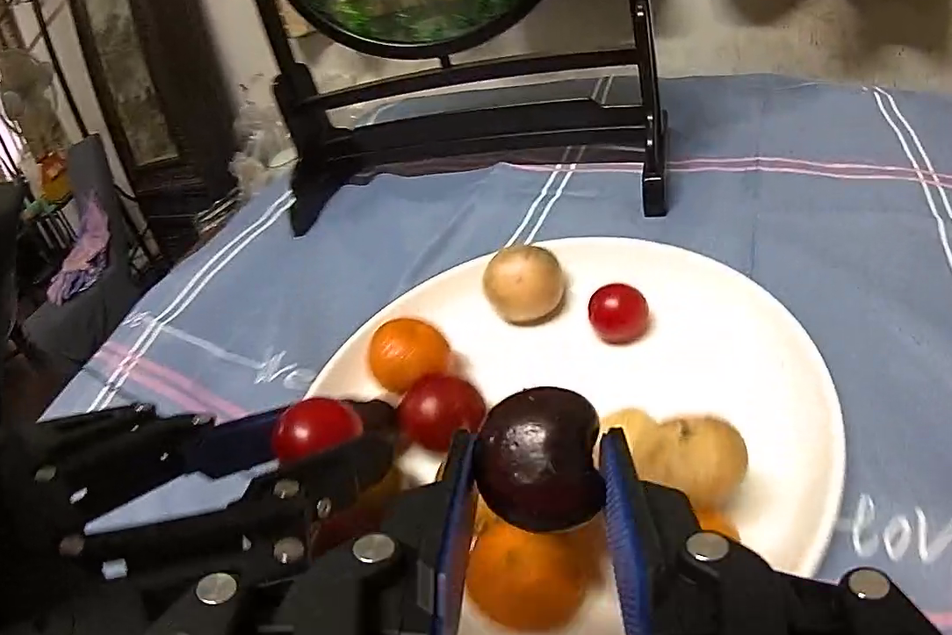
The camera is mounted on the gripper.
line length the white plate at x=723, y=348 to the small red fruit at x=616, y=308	5.8cm
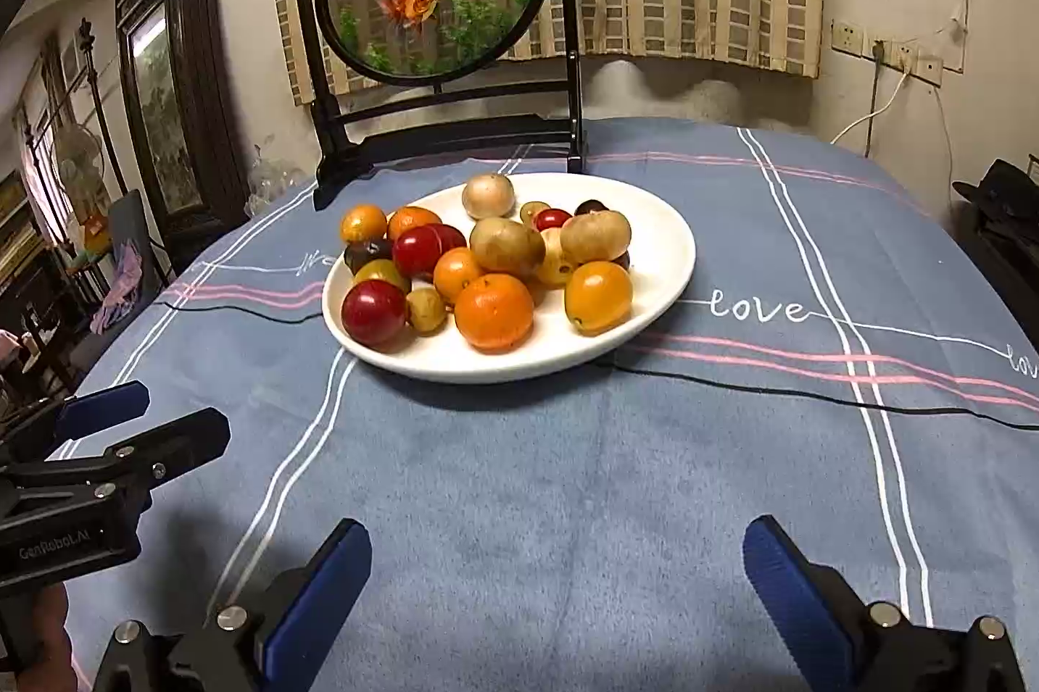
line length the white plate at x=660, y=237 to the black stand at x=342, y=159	48.3cm
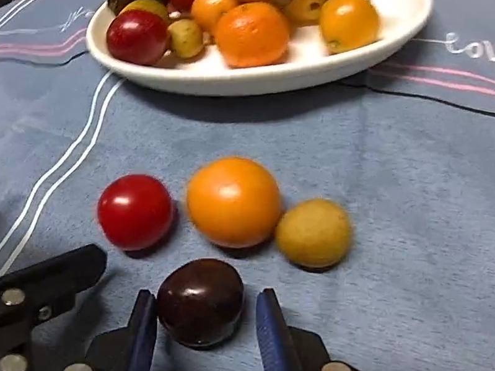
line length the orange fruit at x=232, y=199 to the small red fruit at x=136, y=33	13.2cm
